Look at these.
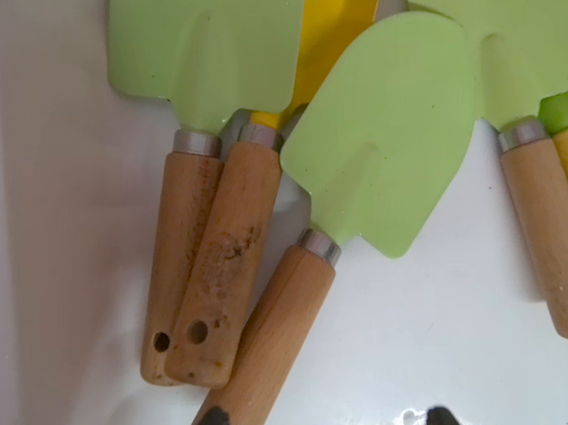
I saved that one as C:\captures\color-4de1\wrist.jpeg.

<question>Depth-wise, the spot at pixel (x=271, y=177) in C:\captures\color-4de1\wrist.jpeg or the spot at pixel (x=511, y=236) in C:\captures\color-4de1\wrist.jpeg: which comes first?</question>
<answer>the spot at pixel (x=271, y=177) in C:\captures\color-4de1\wrist.jpeg</answer>
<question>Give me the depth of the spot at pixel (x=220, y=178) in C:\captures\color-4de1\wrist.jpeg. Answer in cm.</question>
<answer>16.1 cm</answer>
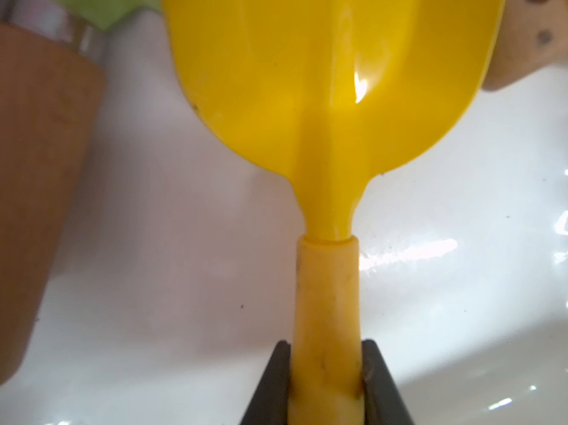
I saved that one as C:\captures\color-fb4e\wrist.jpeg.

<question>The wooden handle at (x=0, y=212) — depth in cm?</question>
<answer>7.2 cm</answer>
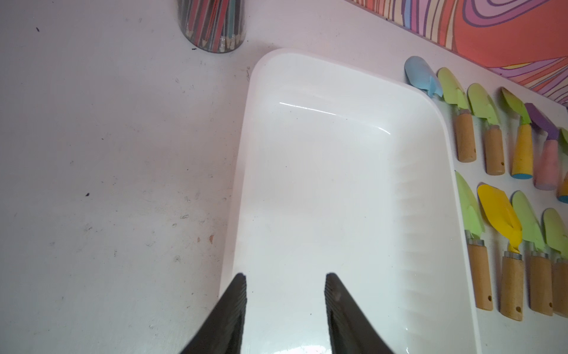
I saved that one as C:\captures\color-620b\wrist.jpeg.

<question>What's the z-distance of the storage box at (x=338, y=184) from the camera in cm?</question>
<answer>25.6 cm</answer>
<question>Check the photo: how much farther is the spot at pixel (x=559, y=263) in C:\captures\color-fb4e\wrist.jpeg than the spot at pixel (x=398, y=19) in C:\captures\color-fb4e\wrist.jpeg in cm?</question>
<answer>3.3 cm</answer>
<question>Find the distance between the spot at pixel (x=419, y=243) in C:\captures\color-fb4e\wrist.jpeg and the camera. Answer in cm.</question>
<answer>9.9 cm</answer>
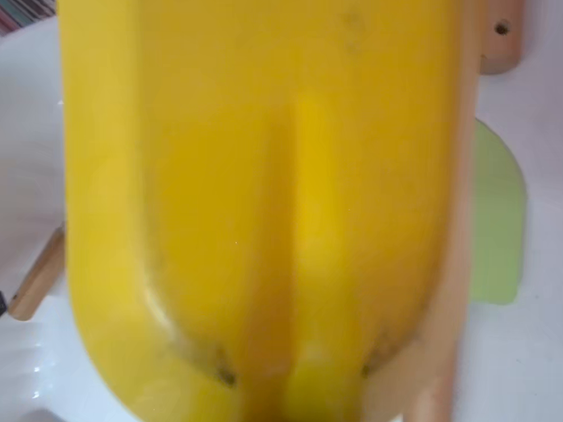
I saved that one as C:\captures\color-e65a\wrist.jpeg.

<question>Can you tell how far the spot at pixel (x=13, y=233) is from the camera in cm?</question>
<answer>35.6 cm</answer>
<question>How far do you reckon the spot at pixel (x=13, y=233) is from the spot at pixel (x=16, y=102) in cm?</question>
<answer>11.5 cm</answer>
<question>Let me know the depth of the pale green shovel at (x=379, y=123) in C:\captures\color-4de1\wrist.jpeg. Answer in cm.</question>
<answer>17.2 cm</answer>
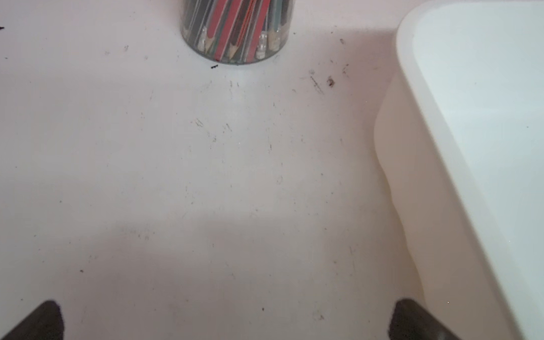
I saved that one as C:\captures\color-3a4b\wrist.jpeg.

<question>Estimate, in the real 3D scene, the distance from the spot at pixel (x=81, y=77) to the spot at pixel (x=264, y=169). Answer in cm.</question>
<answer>13.4 cm</answer>
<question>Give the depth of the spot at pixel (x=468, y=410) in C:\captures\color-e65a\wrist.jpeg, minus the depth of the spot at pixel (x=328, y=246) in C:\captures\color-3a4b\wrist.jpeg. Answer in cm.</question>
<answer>3.1 cm</answer>
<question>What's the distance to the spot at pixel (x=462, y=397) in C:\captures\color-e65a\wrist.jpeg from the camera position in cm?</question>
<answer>20.7 cm</answer>
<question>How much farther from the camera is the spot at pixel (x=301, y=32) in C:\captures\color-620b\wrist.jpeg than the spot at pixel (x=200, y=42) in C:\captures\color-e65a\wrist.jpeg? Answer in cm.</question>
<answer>25.0 cm</answer>
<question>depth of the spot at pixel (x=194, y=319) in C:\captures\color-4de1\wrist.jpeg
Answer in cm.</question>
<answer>14.8 cm</answer>
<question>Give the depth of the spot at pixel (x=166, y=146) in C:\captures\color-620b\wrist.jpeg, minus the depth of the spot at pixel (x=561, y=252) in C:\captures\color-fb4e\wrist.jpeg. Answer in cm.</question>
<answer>11.4 cm</answer>
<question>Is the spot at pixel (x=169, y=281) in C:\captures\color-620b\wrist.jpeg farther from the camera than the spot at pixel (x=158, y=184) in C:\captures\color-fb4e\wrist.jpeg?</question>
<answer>yes</answer>
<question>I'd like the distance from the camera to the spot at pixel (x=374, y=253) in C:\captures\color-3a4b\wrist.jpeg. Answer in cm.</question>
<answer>17.6 cm</answer>
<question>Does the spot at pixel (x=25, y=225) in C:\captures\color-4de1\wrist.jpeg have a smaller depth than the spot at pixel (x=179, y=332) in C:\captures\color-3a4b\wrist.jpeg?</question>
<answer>yes</answer>
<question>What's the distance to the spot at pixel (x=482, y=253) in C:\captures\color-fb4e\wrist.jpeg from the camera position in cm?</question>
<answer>9.9 cm</answer>
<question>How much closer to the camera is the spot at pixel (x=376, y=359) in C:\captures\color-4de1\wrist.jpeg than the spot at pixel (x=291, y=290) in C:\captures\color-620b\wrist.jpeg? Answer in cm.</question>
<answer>3.1 cm</answer>
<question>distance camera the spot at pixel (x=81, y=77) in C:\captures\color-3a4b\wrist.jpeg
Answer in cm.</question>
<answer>20.4 cm</answer>
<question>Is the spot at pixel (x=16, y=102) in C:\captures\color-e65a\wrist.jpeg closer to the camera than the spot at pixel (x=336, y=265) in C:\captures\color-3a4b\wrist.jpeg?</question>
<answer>no</answer>
